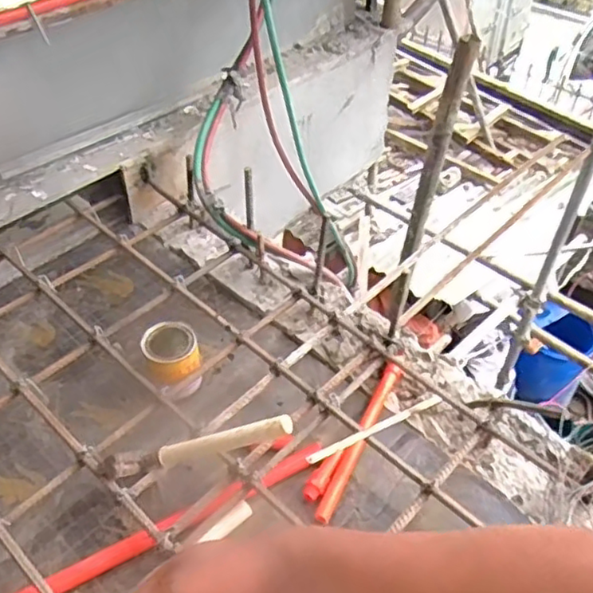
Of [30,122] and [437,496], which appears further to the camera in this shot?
[30,122]

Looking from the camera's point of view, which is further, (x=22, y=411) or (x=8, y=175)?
(x=8, y=175)

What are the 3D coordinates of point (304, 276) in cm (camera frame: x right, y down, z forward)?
(1.6, -3.8, 121.5)

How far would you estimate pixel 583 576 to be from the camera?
0.271 metres

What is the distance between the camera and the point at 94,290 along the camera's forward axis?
3.980 feet

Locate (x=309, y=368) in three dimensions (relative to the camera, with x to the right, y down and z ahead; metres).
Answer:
(0.023, 0.125, 1.086)

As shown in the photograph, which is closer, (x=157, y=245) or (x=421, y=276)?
(x=157, y=245)

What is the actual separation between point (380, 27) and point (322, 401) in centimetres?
115.2

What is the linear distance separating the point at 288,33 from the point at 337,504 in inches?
46.41

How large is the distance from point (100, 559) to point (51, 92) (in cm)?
84.3

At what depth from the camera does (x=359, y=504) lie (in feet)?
2.991

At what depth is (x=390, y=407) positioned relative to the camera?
1030mm

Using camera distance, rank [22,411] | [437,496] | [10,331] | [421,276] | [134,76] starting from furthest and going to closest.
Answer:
[421,276], [134,76], [10,331], [22,411], [437,496]

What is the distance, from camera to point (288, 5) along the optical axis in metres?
1.534

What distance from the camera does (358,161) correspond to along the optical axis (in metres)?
1.892

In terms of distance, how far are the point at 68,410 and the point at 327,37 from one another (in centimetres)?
115.0

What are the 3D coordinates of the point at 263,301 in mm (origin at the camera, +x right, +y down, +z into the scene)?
(-61, 10, 1168)

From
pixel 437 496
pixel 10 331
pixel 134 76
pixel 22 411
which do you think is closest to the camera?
pixel 437 496

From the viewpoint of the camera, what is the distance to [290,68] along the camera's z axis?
1.584 metres

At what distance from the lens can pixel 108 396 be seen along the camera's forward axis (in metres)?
1.046

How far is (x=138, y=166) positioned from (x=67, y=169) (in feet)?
0.472

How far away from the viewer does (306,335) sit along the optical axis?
1.138m

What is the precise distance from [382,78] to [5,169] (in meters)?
1.063
